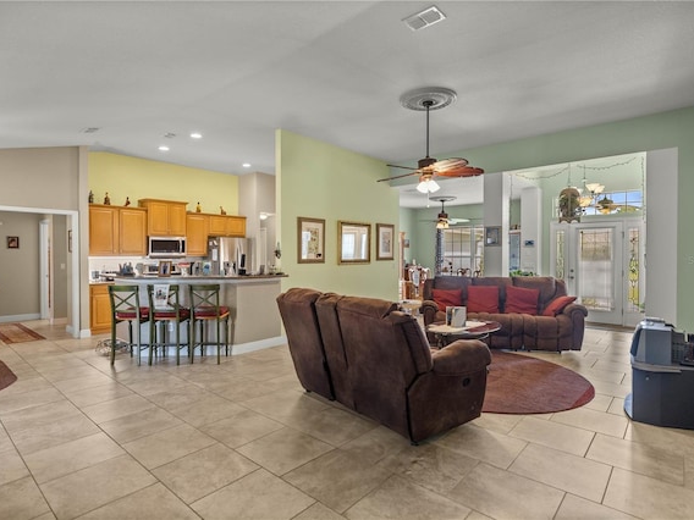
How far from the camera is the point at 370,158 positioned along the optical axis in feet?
25.6

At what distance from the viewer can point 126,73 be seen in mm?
3722

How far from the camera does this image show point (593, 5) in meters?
2.96

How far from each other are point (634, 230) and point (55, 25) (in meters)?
8.95

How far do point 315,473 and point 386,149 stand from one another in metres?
5.83

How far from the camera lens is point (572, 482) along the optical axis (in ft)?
7.81

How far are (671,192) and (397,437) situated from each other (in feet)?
16.4

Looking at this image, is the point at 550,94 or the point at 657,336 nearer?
the point at 657,336

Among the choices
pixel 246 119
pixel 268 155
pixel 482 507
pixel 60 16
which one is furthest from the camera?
pixel 268 155

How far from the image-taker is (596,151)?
5.87 metres

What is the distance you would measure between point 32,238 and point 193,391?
6.94 meters

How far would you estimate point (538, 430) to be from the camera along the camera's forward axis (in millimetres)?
3101

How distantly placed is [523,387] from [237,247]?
21.0 feet

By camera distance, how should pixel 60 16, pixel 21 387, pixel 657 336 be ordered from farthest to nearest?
pixel 21 387 → pixel 657 336 → pixel 60 16

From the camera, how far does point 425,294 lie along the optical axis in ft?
21.4

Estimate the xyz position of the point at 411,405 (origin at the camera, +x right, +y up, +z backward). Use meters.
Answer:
(0.43, -0.98, -2.72)

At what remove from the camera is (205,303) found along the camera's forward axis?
5.38 metres

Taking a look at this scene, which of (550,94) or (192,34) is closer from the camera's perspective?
(192,34)

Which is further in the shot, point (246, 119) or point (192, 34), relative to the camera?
point (246, 119)

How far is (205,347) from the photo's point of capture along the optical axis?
5389mm

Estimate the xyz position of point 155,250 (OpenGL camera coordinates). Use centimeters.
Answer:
(-360, 17, -752)

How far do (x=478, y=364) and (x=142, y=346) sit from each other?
436 centimetres

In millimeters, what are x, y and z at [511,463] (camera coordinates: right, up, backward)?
(1053, -1305, -2601)
